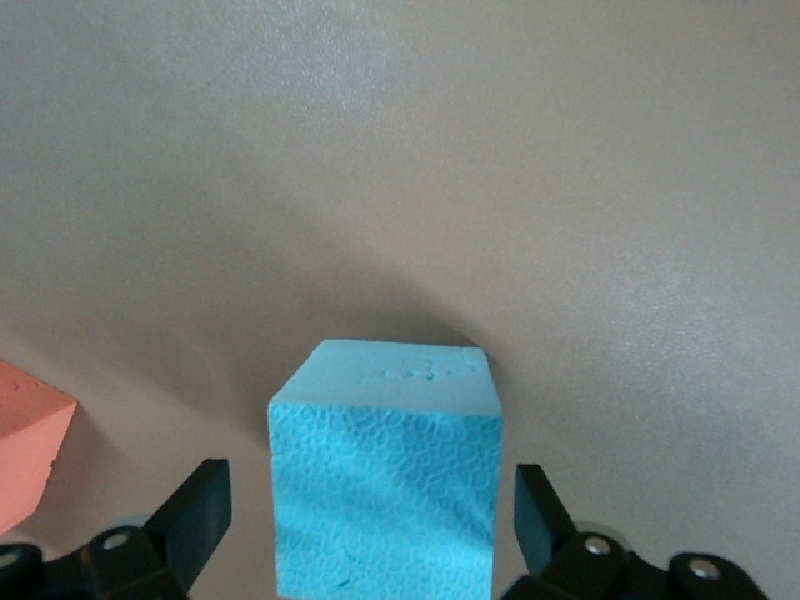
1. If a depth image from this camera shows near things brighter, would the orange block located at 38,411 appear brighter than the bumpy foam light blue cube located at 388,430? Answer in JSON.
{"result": "no"}
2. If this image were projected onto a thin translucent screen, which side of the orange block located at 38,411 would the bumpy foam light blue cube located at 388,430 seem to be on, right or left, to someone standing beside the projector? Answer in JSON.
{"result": "right"}
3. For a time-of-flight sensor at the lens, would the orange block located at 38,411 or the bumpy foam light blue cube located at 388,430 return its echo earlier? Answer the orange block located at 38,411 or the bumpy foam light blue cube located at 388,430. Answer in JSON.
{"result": "the bumpy foam light blue cube"}
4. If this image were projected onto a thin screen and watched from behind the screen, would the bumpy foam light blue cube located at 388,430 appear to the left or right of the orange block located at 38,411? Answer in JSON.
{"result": "left"}
